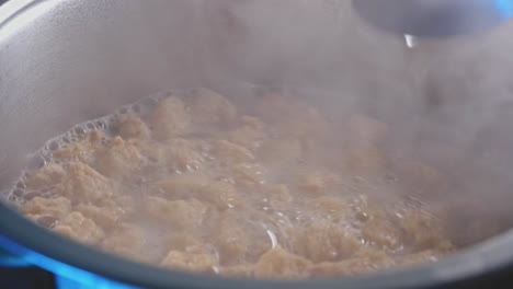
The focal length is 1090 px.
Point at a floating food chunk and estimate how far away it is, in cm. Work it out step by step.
Position in the image: (326, 242)
Endpoints: (294, 241), (361, 244)
Apparent size = sqrt((361 - 294)^2 + (244 - 241)^2) = 67 px
Physical size: about 3.2 cm
Depth = focal length * physical size / apparent size = 1090 * 3.2 / 67 = 52.1 cm
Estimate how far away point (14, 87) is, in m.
0.551
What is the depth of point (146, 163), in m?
0.586
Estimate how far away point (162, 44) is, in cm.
62.3
